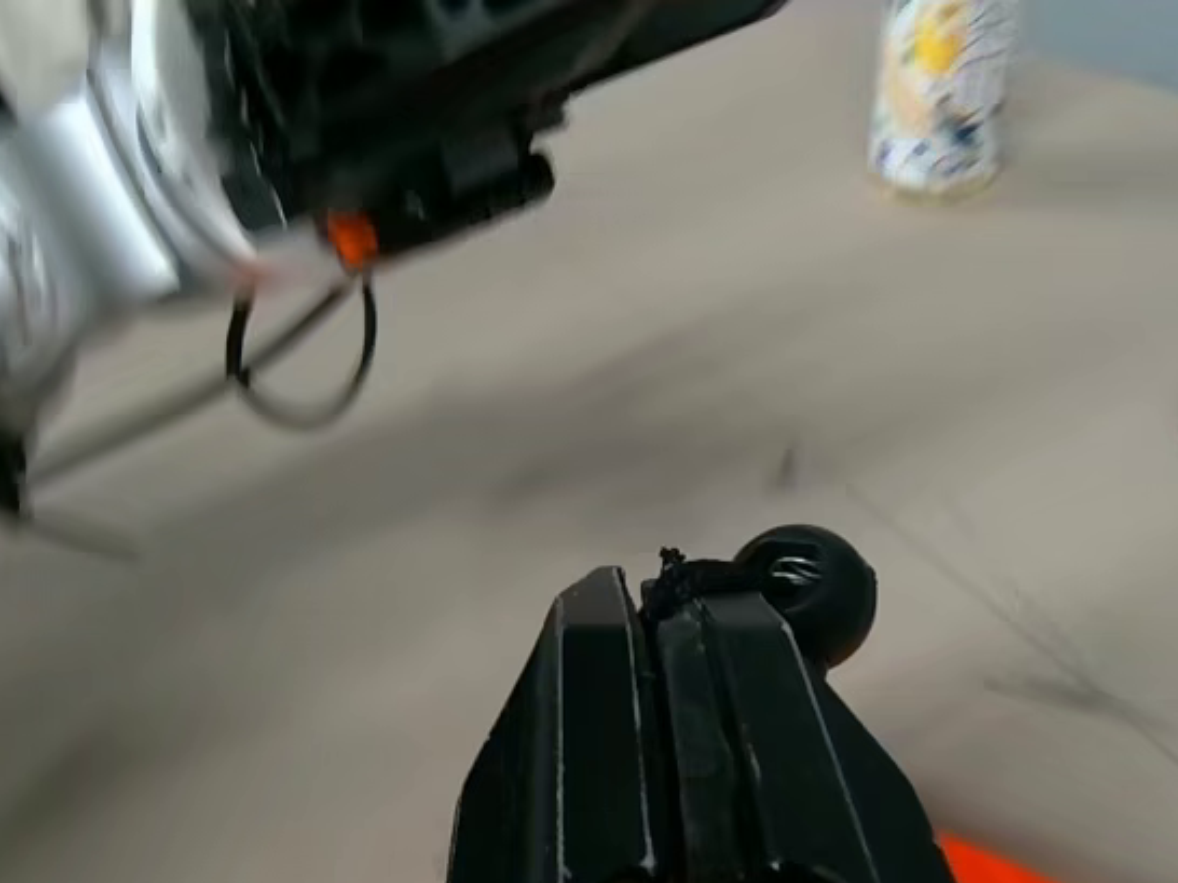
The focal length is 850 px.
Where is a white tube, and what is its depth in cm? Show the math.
Position in the image: (946, 48)
Edge pixels: (878, 89), (1002, 102)
Span in pixels = sqrt((1002 - 878)**2 + (102 - 89)**2) = 125 px
True span ~ 6.3 cm
Depth = focal length * true span / span in pixels = 850 * 6.3 / 125 = 42.8 cm
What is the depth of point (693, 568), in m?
0.091
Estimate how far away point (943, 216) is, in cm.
47.3
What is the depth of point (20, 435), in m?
0.236
